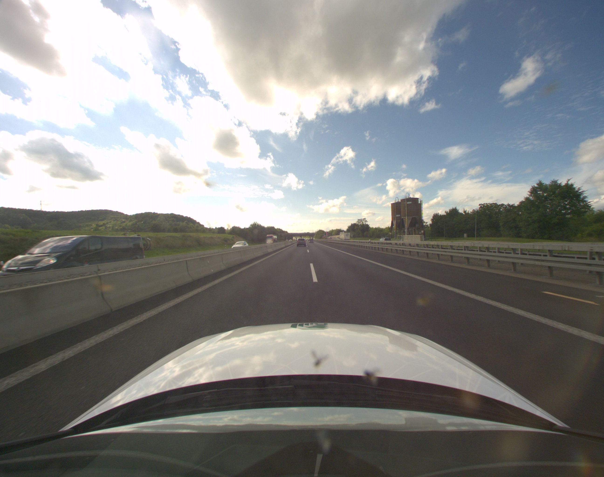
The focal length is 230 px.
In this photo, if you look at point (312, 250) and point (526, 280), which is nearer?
point (526, 280)

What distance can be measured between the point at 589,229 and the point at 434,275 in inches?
3168

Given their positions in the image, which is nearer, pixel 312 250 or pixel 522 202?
pixel 312 250

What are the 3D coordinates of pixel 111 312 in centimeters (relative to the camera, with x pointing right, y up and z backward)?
(-413, -158, -479)

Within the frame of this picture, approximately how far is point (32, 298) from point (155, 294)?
268cm

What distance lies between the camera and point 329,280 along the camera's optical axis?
26.6 ft

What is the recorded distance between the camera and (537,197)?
146 ft

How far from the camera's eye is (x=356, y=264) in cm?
1307

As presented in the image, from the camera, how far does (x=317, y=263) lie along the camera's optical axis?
45.7ft

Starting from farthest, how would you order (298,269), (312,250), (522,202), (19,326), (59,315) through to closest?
(522,202) → (312,250) → (298,269) → (59,315) → (19,326)

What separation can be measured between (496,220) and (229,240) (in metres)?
76.3

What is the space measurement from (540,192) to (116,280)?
6718 centimetres

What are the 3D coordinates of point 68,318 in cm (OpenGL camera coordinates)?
(-427, -143, -405)

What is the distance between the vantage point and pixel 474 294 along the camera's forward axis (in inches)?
231

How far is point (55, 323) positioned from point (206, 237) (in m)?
61.8

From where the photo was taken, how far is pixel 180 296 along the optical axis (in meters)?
6.17

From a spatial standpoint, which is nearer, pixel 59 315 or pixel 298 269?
pixel 59 315

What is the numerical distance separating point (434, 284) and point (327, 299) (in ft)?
12.4

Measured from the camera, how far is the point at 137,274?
5932 millimetres

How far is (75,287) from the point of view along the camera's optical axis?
14.3 feet

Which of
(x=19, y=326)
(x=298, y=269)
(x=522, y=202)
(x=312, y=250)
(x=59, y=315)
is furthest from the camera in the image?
(x=522, y=202)

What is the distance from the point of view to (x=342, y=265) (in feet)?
42.3

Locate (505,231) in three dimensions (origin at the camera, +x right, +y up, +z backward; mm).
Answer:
(49014, 1288, -55703)
